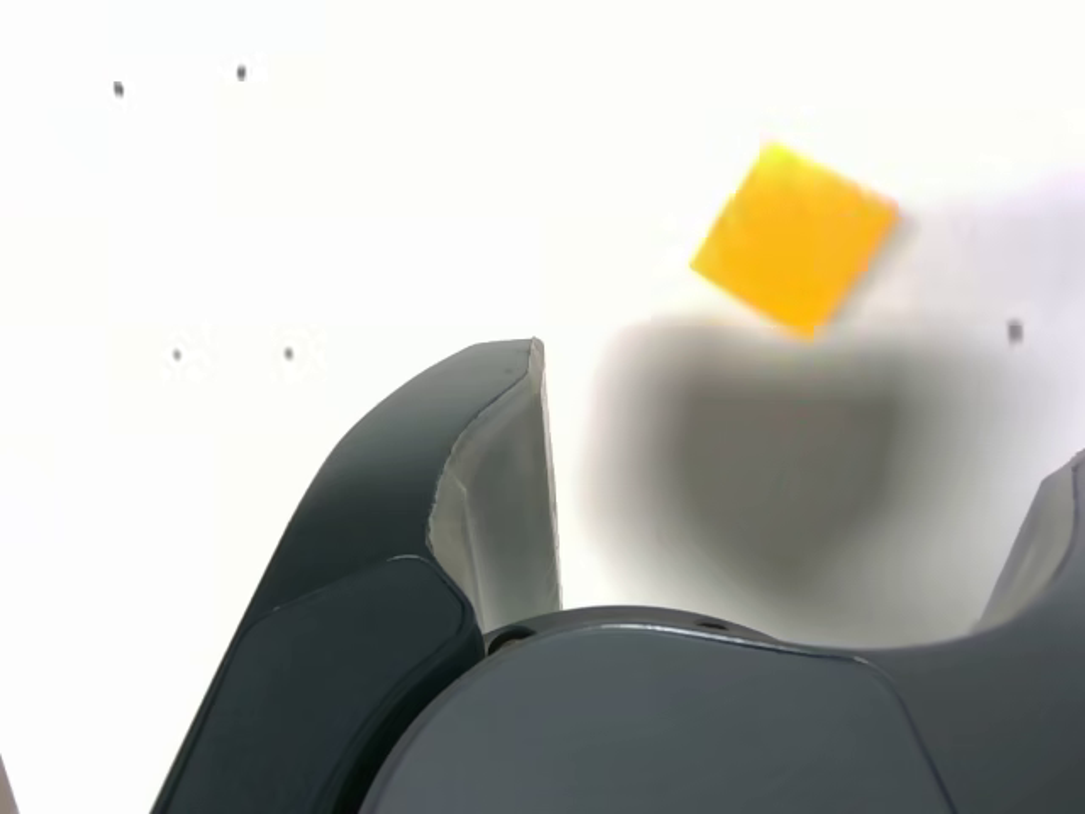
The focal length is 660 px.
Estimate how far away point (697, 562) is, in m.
0.25
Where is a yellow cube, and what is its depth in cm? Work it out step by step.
Position in the image: (794, 239)
Opposite edges: (754, 309), (841, 174)
Span in the image = sqrt((841 - 754)**2 + (309 - 174)**2) = 161 px
True span ~ 4.0 cm
Depth = focal length * true span / span in the image = 660 * 4.0 / 161 = 16.4 cm
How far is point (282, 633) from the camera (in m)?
0.07
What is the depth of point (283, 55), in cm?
23.9
